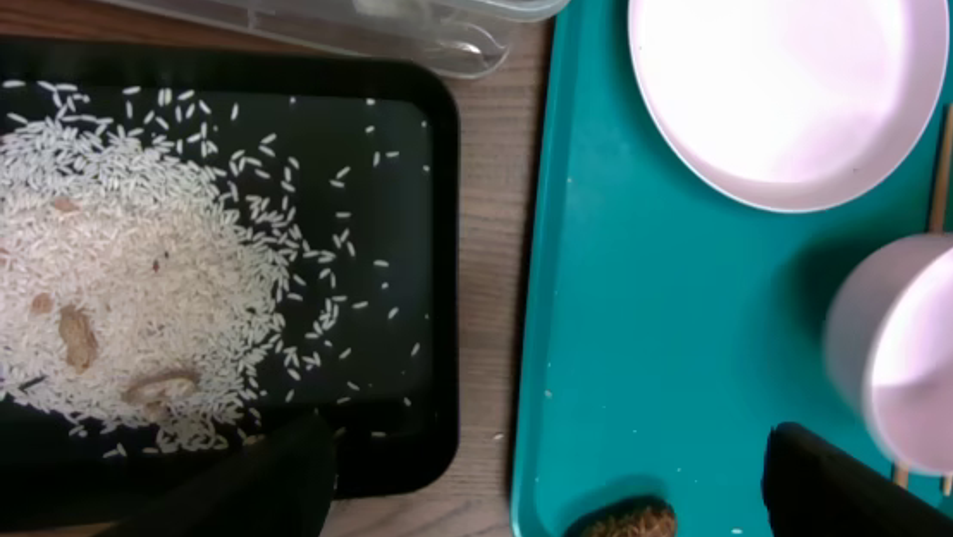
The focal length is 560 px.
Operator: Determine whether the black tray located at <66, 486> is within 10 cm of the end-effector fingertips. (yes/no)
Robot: No.
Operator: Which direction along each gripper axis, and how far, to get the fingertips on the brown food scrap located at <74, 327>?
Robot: 20.5 cm to the left; 6.4 cm down; 12.7 cm forward.
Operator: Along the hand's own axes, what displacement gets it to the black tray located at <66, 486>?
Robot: 21.2 cm to the left; 12.8 cm down; 10.0 cm forward.
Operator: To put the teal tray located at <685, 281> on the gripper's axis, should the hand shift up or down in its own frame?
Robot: Down.
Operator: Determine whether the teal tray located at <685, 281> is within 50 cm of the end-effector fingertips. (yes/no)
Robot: Yes.
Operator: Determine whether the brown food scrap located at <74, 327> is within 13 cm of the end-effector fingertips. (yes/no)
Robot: No.
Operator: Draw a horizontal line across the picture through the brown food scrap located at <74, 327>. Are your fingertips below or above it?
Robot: Below.
